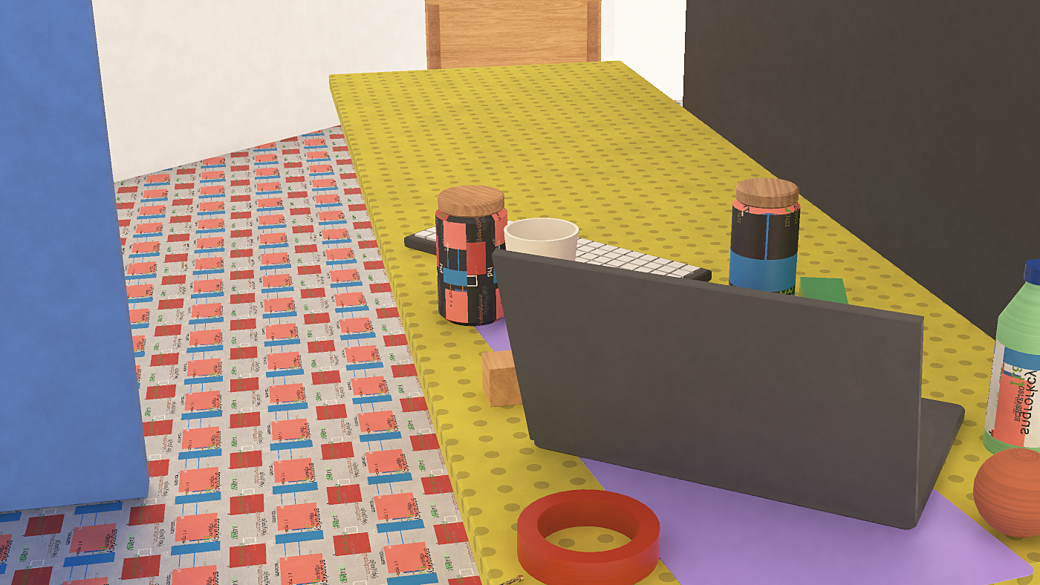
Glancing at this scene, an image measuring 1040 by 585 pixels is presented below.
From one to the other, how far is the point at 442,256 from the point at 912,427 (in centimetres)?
58.5

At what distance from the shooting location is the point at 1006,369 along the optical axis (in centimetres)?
113.0

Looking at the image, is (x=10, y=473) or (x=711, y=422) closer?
(x=711, y=422)

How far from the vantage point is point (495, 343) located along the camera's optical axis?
1393mm

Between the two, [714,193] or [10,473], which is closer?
[714,193]

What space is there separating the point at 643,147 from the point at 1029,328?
1054mm

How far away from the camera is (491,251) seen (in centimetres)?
140.7

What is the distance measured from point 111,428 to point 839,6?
155.8 centimetres

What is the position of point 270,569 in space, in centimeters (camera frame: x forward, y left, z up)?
(245.4, 44.9, -49.8)

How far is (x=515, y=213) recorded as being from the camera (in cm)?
180.0

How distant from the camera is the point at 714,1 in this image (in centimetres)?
256.4

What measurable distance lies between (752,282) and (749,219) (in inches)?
2.62

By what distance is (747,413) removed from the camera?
3.418ft

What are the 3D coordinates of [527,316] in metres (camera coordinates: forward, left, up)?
(1.081, -0.006, -0.019)

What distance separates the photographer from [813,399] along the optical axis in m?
1.003

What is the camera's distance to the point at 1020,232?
1583 mm

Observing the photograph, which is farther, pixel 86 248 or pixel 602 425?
pixel 86 248
